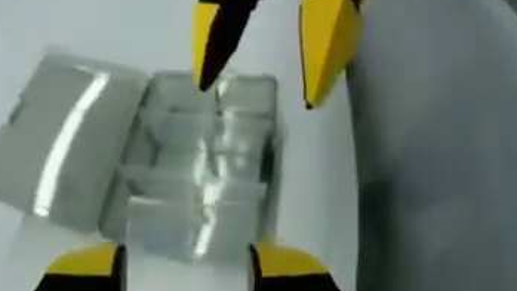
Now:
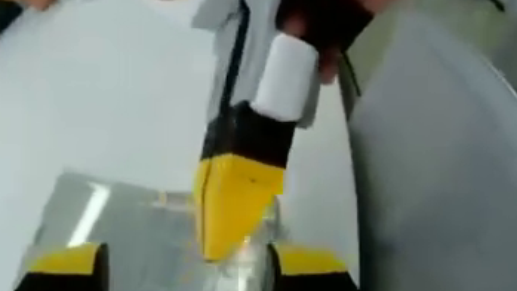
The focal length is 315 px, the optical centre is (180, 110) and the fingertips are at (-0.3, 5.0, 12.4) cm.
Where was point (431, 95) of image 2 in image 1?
[433, 20]
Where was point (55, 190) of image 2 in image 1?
[37, 72]
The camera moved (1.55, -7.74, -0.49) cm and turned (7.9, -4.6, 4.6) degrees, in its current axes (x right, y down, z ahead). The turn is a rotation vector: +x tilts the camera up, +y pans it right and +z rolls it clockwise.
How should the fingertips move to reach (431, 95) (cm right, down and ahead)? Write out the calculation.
In image 1: (433, 20)
Lens distortion: too large to triangulate
Estimated depth: about 21.6 cm
Right of the camera: about 22.6 cm
Down from the camera: about -1.3 cm
Offset = (right, down, depth) - fingertips = (22.6, -1.3, 21.6) - (-0.3, 5.0, 12.4) = (22.9, -6.3, 9.2) cm
Between the fingers? no
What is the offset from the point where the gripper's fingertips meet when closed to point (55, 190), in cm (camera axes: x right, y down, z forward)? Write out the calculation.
In image 1: (37, 72)
Lens distortion: too large to triangulate
Estimated depth: about 32.1 cm
Right of the camera: about -13.8 cm
Down from the camera: about 8.8 cm
Offset = (right, down, depth) - fingertips = (-13.8, 8.8, 32.1) - (-0.3, 5.0, 12.4) = (-13.5, 3.8, 19.7) cm
Between the fingers? no
